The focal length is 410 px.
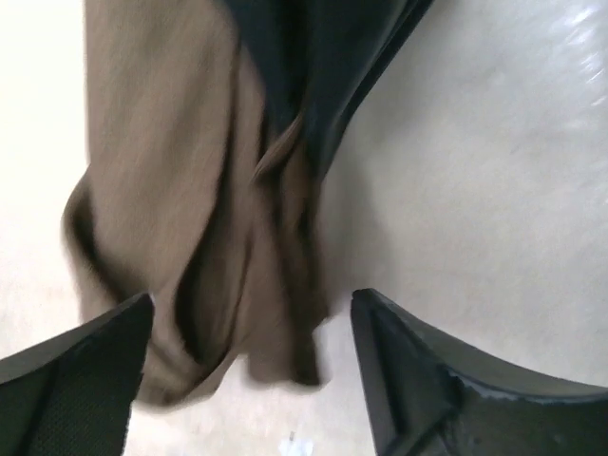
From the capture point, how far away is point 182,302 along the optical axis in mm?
177

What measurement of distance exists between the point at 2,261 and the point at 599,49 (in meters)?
0.306

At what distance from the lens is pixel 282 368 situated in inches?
6.54

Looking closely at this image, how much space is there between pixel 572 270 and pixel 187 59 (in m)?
0.167

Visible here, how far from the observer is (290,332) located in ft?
0.521

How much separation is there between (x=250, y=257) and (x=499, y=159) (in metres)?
0.100

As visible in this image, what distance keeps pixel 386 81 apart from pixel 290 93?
0.056m

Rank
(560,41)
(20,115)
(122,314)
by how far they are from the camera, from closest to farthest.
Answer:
(122,314) → (560,41) → (20,115)

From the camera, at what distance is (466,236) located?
6.31 inches

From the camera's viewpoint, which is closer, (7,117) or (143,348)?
(143,348)

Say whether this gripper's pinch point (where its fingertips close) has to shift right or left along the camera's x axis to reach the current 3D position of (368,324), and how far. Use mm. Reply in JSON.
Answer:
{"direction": "right", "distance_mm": 37}

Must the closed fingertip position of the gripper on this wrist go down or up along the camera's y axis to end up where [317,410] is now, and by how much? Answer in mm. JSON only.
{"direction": "down", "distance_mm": 60}

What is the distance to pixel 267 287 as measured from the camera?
156 millimetres

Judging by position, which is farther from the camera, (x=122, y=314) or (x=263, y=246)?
(x=263, y=246)

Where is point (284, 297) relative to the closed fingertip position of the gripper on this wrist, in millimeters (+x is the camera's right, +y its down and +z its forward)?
(9, 0, 7)

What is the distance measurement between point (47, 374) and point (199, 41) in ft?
0.439

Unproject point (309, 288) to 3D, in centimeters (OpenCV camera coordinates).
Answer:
(0.2, 2.4, 16.0)

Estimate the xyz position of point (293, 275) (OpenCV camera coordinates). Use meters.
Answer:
(-0.004, 0.018, 0.154)

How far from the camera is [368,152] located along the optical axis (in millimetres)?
165

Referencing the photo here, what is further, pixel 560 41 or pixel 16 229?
pixel 16 229

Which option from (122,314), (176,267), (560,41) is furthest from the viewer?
(176,267)

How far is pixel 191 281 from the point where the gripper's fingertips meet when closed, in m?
0.043

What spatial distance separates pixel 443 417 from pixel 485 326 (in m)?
0.102

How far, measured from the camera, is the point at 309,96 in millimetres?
117

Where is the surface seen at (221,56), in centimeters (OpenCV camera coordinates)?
(-3.3, -6.8, 16.0)

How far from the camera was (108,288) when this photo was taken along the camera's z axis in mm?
187

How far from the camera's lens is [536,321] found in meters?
0.159
